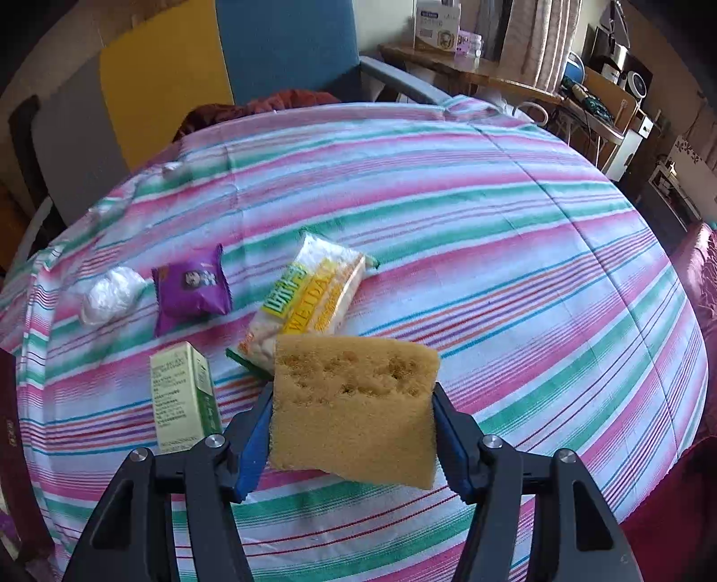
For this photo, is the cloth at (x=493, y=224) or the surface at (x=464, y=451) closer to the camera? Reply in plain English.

Going with the surface at (x=464, y=451).

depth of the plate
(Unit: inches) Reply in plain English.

I don't see any plate in this image.

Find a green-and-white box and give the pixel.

(x=184, y=394)

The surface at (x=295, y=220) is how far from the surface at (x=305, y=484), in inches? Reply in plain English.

7.6 in or so.

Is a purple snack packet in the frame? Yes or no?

yes

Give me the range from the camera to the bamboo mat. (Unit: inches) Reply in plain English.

No bamboo mat in view, so I can't say.

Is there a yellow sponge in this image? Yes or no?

yes

